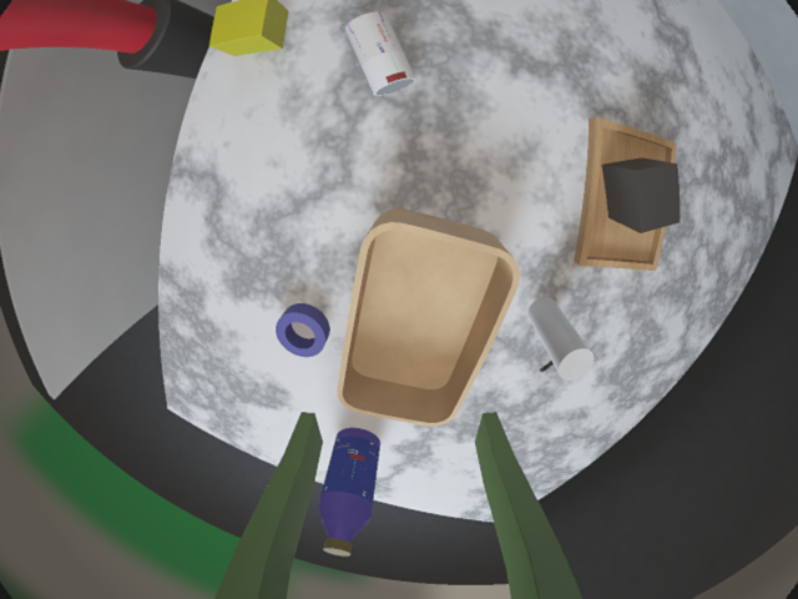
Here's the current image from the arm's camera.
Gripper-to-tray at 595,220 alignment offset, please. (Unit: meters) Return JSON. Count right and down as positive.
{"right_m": 0.178, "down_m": -0.070}
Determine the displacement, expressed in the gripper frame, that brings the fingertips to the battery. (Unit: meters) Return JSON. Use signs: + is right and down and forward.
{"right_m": -0.013, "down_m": -0.187, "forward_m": 0.133}
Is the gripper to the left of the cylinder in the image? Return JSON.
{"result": true}
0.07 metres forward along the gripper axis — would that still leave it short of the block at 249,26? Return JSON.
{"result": true}
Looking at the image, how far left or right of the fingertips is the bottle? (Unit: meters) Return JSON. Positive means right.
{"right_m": -0.057}
